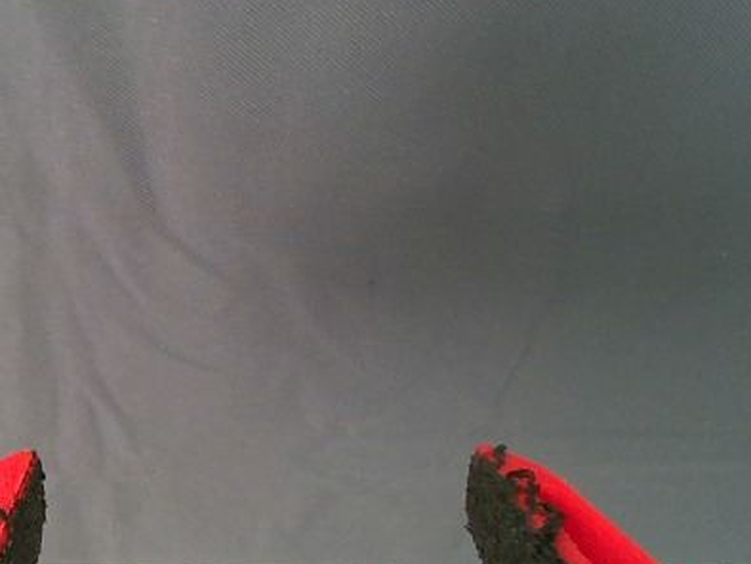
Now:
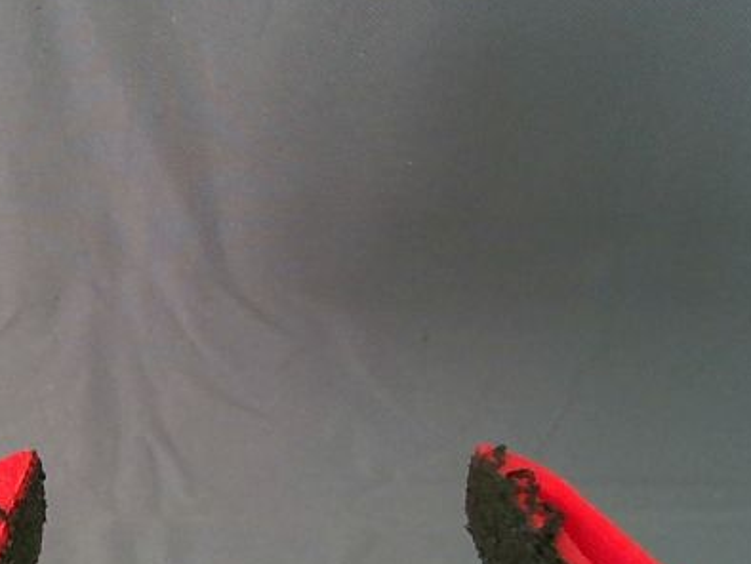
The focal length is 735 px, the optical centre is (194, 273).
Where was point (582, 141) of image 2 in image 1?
[528, 66]
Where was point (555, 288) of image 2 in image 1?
[506, 226]
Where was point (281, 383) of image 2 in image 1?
[222, 333]
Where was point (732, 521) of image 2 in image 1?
[699, 473]
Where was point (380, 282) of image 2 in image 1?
[321, 223]
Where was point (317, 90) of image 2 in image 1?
[243, 13]
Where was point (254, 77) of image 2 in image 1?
out of view
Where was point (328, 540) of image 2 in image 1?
[282, 499]
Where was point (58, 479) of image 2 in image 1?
out of view
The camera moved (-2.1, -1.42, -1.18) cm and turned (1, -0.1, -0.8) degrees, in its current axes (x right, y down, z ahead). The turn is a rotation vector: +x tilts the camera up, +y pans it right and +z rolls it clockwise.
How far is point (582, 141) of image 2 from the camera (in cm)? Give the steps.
Same point in image 1: (528, 66)
Lens distortion: small
Corrected for the turn = (528, 66) rotated by (-1, 0.1, 0.8) degrees = (531, 84)
Shift in y = 84 - 141 = -57 px
Pixels from centre = 84 - 273 = -189 px
Depth = (focal length · move down - pixels from centre · move ahead) / shift = (735 · (-1.42) - (-189) · (-1.18)) / (-57) = (-1043.7 - 223.02) / (-57) = -1266.72 / (-57) = 22.2 cm
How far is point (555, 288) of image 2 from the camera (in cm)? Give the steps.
Same point in image 1: (506, 226)
Lens distortion: small
Corrected for the turn = (506, 226) rotated by (-1, 0.1, 0.8) degrees = (508, 243)
Shift in x = 508 - 555 = -47 px
Pixels from centre = 508 - 194 = 314 px
Depth = (focal length · move right - pixels from centre · move ahead) / shift = (735 · (-2.1) - 314 · (-1.18)) / (-47) = (-1543.5 - (-370.52)) / (-47) = -1172.98 / (-47) = 25.0 cm
